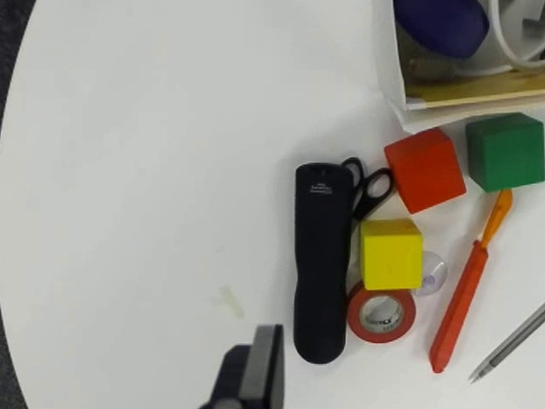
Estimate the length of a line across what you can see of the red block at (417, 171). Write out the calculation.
Real size ≈ 5.1 cm
Edges: (395, 180), (456, 158)
Size in pixels = sqrt((456 - 395)^2 + (180 - 158)^2) = 65 px
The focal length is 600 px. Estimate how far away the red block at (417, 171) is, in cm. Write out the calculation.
Distance = focal length * real size / size in pixels = 600 * 5.1 / 65 = 47.1 cm
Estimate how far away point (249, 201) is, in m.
0.534
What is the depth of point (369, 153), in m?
0.523
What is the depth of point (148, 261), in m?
0.552
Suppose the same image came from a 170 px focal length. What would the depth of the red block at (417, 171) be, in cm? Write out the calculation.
Distance = focal length * real size / size in pixels = 170 * 5.1 / 65 = 13.3 cm
